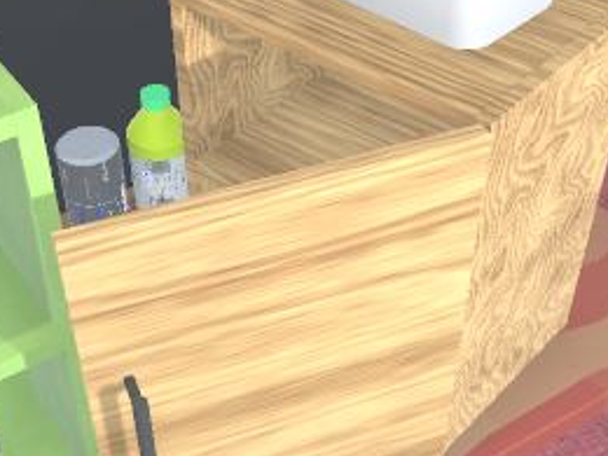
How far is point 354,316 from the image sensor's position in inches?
28.92

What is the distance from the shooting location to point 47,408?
91.1 cm

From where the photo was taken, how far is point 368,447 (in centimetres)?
84.4

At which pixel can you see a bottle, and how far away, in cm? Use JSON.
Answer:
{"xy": [157, 150], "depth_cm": 106.9}

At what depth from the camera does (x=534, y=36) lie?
30.04 inches

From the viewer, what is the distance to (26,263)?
741mm

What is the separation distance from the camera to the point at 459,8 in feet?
2.40

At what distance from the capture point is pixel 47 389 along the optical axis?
873 millimetres

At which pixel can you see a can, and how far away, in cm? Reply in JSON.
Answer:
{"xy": [92, 174], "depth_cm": 103.7}
